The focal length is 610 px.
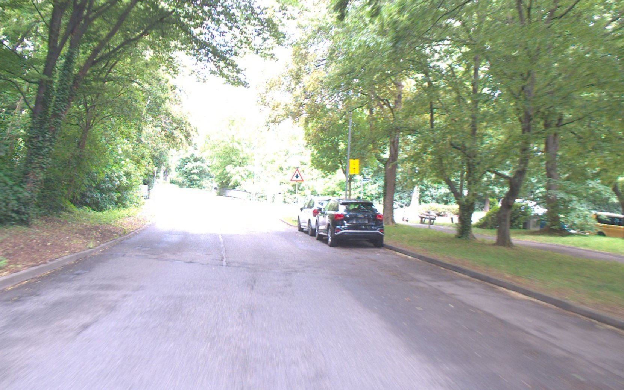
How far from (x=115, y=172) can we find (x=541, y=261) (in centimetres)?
2115

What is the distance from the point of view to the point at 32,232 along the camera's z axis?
51.5 ft

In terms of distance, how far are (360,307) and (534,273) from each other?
5111 millimetres

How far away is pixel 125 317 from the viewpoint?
7.80 m

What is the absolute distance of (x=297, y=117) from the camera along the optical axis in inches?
1200

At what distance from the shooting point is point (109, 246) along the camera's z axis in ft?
57.1

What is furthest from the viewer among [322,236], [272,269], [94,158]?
[94,158]

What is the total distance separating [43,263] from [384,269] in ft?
23.7

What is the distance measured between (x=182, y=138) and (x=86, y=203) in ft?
46.4

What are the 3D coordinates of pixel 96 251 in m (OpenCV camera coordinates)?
(-5.66, 1.40, 15.87)

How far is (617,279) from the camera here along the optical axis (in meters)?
11.6

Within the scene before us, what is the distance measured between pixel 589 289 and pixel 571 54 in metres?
9.75

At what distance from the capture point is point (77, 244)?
16.3m

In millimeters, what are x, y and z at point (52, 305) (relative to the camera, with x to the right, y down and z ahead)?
(-3687, 1491, 8552)

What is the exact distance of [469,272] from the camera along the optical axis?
1292cm

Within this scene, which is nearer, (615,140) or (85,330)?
(85,330)

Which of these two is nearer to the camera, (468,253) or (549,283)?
(549,283)

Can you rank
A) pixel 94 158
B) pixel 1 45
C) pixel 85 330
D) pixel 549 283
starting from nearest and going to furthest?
pixel 85 330
pixel 549 283
pixel 1 45
pixel 94 158

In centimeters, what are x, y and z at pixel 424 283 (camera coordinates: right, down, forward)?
(209, 158, 1137)

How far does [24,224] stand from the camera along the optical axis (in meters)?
16.3

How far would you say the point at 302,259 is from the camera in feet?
51.3

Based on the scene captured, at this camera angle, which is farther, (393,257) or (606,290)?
(393,257)

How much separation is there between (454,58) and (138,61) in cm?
1176
